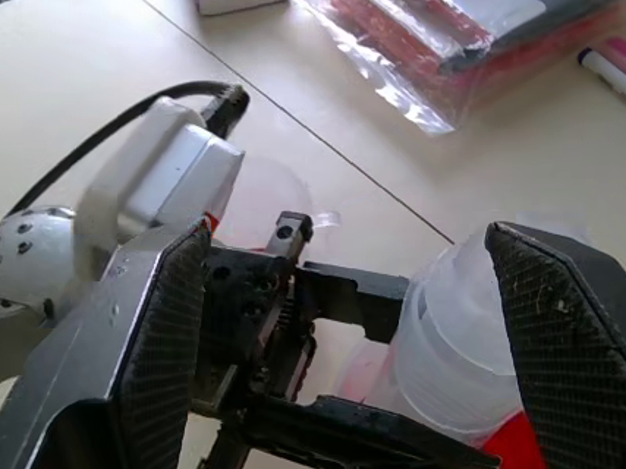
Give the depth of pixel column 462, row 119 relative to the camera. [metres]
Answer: approx. 0.431 metres
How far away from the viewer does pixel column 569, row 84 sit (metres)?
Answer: approx. 0.478 metres
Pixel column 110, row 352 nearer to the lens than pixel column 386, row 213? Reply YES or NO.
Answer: YES
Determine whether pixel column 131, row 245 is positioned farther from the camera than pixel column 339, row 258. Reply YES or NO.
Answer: NO
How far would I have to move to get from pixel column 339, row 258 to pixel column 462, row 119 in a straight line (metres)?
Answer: approx. 0.147 metres
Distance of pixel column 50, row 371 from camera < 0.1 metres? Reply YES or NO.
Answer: YES
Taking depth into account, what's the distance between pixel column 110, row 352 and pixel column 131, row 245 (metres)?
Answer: approx. 0.023 metres
